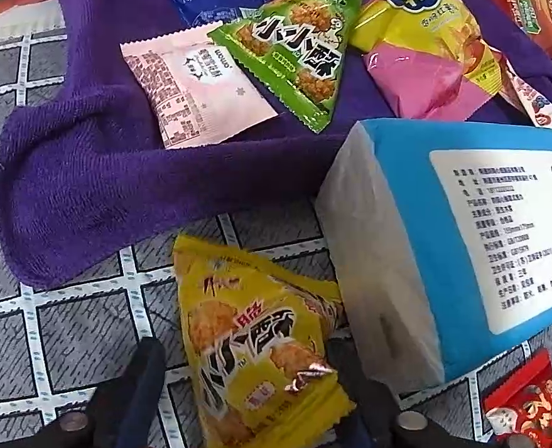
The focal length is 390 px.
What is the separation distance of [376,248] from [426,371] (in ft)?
0.139

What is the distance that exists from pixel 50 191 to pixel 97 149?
21 mm

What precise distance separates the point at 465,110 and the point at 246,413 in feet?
0.665

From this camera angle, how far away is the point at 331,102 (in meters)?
0.183

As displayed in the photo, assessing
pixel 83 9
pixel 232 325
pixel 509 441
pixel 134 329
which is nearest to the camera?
pixel 509 441

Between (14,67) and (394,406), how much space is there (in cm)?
23.2

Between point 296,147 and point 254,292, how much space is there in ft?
0.186

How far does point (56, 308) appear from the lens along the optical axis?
0.410 feet

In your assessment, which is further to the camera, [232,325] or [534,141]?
[534,141]

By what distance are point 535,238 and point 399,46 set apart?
13.4 centimetres

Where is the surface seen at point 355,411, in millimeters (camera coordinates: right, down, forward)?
(19, 42, 80)

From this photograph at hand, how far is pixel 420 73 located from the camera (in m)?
0.192

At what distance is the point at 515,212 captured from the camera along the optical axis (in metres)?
0.122

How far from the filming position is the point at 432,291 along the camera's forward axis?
102 millimetres

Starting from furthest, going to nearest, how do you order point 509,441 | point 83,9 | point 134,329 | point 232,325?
1. point 83,9
2. point 134,329
3. point 232,325
4. point 509,441

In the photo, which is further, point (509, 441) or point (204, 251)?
point (204, 251)

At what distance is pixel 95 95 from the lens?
0.398ft

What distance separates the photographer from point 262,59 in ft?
0.570

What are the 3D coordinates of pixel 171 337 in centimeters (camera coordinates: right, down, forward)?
(-3.7, 4.1, 13.2)

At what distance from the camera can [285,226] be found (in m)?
0.163

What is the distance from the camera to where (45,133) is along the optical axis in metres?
0.110

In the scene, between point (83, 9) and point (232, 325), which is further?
point (83, 9)

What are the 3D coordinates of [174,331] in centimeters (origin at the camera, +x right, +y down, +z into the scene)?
(-3.6, 3.9, 13.2)
